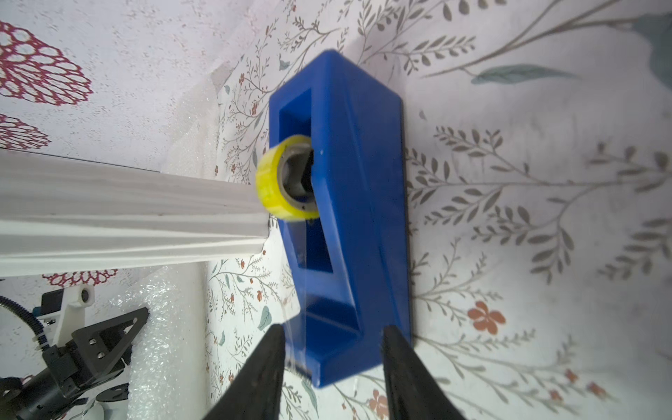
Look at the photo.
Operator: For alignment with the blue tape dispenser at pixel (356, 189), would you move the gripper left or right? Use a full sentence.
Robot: To reach the blue tape dispenser at pixel (356, 189), the hand has to go right.
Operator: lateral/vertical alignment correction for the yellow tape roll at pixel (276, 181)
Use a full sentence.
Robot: The sideways and vertical offset from the gripper's axis to the yellow tape roll at pixel (276, 181) is 1.1 inches left and 1.9 inches up.
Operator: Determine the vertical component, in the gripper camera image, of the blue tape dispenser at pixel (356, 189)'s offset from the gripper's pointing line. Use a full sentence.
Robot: In tool coordinates, the vertical delta from the gripper's pointing axis to the blue tape dispenser at pixel (356, 189) is 1.7 inches up.
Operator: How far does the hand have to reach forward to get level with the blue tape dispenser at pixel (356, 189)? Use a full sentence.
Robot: Only counting the approach direction, the blue tape dispenser at pixel (356, 189) is forward of the fingertip plane by 1.7 inches.
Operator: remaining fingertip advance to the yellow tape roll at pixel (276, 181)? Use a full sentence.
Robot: In the gripper's forward direction, the gap from the tips to the yellow tape roll at pixel (276, 181) measures 1.6 inches.
